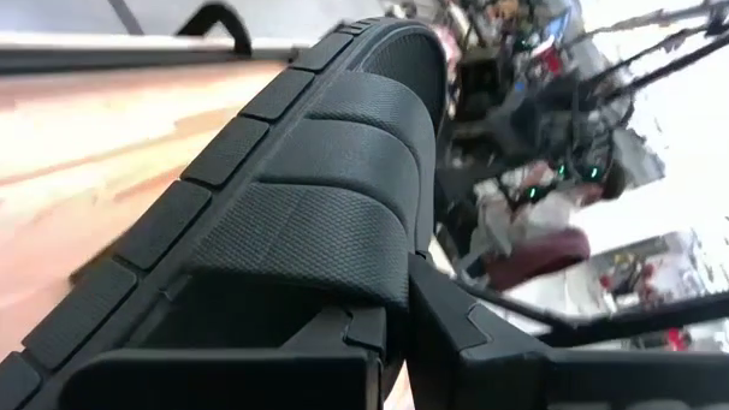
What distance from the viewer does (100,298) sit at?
82 mm

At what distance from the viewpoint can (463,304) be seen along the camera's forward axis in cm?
7.3

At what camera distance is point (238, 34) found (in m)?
0.598

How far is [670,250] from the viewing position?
4309 mm

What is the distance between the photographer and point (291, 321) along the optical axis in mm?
82

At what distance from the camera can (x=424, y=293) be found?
0.256 ft

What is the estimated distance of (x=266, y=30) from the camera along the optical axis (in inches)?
96.97

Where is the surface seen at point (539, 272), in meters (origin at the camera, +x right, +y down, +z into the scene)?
(0.974, 0.375, 2.160)

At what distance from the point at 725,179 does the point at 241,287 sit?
17.592 ft

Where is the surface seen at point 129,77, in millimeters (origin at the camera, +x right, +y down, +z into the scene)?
(-276, -150, 453)

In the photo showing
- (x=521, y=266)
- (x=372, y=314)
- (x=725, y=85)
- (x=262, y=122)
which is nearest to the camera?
(x=372, y=314)

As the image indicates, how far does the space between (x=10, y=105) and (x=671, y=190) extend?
5291 millimetres

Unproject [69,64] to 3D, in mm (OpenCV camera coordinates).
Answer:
(-301, -143, 392)

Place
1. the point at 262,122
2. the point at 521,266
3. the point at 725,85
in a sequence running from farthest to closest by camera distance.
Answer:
the point at 725,85 > the point at 521,266 > the point at 262,122

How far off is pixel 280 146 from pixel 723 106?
17.406 feet

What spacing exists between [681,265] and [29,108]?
5.519m

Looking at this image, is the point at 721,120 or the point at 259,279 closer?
the point at 259,279

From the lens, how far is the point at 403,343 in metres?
0.084

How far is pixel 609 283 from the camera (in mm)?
4749

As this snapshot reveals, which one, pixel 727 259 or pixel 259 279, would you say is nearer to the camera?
pixel 259 279

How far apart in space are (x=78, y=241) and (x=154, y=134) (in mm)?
157
